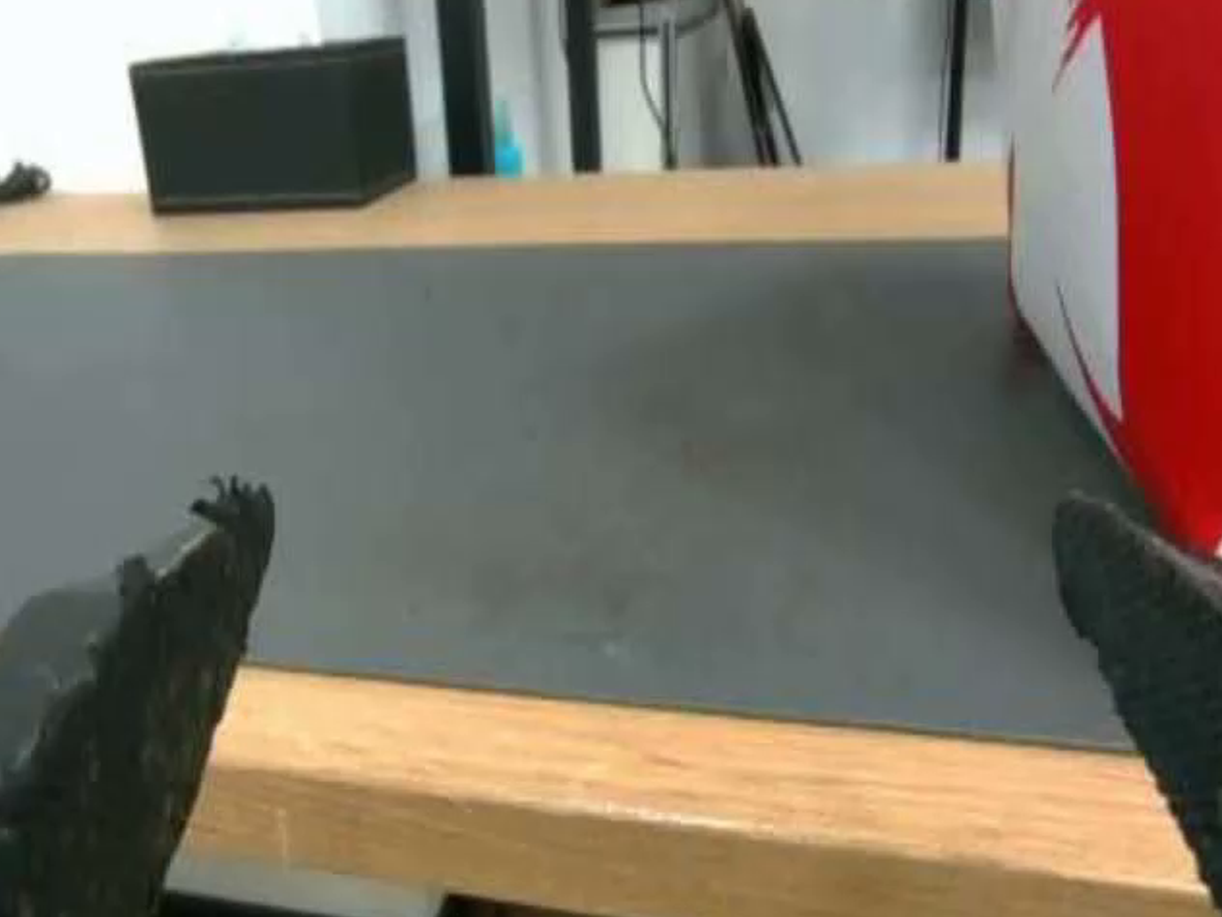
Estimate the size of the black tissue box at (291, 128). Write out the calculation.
Actual size ≈ 22.7 cm
Edges: (142, 142), (409, 117)
Apparent size = √((409 − 142)² + (142 − 117)²) = 268 px
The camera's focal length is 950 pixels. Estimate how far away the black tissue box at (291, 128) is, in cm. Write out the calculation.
Distance from the camera = focal length × actual size ÷ apparent size = 950 × 22.7 ÷ 268 = 80.5 cm
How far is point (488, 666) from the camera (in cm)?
26.3
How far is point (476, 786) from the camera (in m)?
0.24
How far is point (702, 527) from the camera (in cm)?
31.3
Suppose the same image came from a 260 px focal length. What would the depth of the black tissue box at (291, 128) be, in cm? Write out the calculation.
Distance from the camera = focal length × actual size ÷ apparent size = 260 × 22.7 ÷ 268 = 22.0 cm
